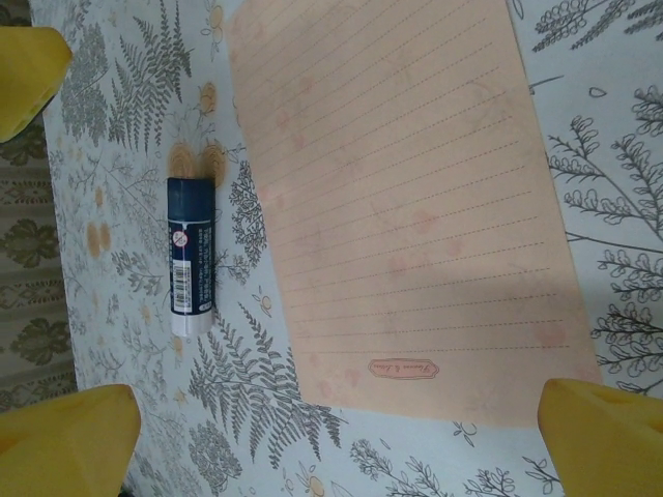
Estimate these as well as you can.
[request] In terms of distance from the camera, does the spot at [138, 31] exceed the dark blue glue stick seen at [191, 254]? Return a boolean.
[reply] True
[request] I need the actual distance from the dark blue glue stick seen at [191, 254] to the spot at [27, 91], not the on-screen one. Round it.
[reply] Somewhere around 12 centimetres.
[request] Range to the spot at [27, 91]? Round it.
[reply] 20 centimetres, roughly.
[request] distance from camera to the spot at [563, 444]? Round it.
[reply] The spot at [563, 444] sits about 9 centimetres away.
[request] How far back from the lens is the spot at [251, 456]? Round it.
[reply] 25 centimetres or so.
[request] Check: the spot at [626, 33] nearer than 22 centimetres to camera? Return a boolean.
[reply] True
